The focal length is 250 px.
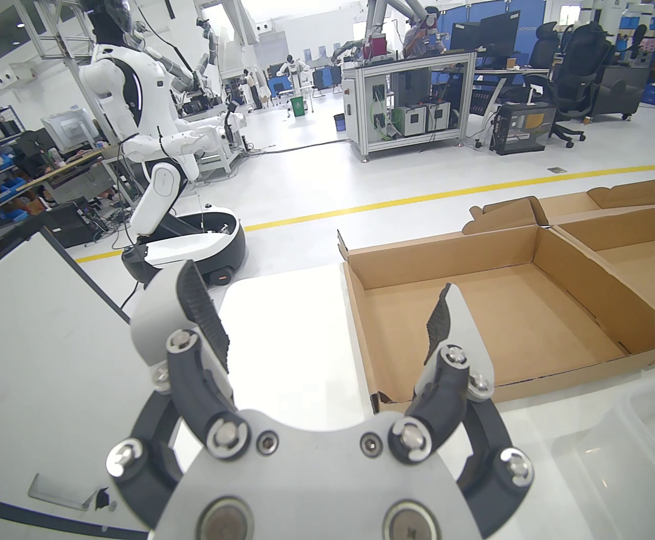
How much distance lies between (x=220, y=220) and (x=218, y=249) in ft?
1.03

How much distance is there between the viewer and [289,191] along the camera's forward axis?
262.9 cm

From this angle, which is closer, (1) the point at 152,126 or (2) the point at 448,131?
(1) the point at 152,126

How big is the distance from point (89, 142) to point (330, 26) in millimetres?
4722

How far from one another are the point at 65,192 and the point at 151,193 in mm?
2691

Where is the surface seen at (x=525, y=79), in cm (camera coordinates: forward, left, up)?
(259.0, -243.2, 227.3)

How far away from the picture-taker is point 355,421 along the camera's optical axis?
0.915ft

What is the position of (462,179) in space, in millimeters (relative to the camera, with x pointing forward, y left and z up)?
(2181, -1323, 857)

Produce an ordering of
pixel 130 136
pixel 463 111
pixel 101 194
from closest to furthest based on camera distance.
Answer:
pixel 130 136 < pixel 463 111 < pixel 101 194

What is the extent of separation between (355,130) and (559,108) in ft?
7.69

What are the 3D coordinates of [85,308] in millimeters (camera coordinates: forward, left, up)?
(450, 450, -68)

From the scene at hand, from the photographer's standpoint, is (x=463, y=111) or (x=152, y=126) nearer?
(x=152, y=126)

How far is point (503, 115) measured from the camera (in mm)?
2451

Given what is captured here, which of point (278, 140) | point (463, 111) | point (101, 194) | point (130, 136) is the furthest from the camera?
point (278, 140)

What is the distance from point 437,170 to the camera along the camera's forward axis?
240.9 cm

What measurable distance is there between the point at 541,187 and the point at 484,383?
8.630 feet

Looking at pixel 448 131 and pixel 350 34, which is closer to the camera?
pixel 448 131

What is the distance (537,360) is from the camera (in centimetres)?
27.5

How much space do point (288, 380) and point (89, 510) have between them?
39.7cm

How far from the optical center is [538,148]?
2452mm

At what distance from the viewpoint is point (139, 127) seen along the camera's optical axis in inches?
42.47

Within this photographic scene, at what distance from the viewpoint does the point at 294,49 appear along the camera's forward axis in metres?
4.89

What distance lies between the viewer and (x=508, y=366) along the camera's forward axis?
277mm
